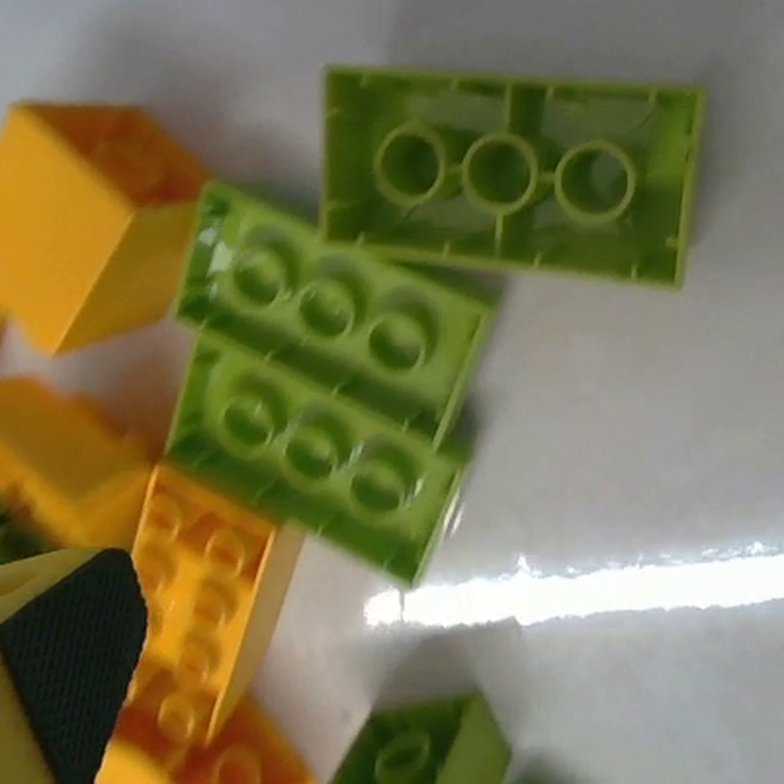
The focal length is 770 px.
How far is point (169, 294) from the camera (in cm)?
17.0
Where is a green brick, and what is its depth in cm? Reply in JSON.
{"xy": [507, 178], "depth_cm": 13.6}
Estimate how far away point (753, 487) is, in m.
0.150
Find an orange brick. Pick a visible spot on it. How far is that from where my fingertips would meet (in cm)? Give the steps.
Where the fingertips would meet: at (513, 589), depth ~ 9.4 cm
Orange brick: at (67, 217), depth ~ 14.0 cm
Ahead = object depth - fingertip depth = 14.0 - 9.4 = 4.6 cm
Right of the fingertips ~ -8.2 cm
Down from the fingertips ~ -5.2 cm
Straight-line distance = sqrt(ahead**2 + right**2 + down**2) = sqrt(4.6**2 + (-8.2)**2 + (-5.2)**2) = 10.7 cm
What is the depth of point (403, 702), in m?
0.184
